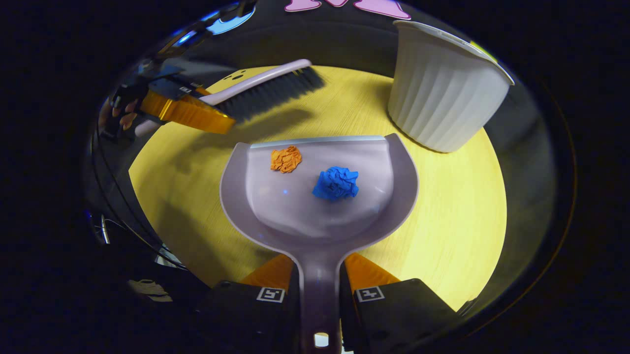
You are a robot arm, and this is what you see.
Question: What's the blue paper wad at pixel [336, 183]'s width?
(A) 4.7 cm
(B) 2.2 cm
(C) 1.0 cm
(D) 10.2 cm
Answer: (A)

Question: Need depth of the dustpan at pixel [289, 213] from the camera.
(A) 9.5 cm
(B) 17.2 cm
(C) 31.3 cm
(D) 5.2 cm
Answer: (B)

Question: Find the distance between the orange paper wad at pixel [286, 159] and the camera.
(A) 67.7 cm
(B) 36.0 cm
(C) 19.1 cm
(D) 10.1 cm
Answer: (C)

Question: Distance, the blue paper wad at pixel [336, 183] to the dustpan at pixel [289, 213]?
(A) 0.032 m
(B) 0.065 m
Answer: (B)

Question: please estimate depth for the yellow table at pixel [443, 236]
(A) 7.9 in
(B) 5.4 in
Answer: (B)

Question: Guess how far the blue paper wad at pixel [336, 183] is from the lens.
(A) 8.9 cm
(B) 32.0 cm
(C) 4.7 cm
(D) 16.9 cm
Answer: (D)

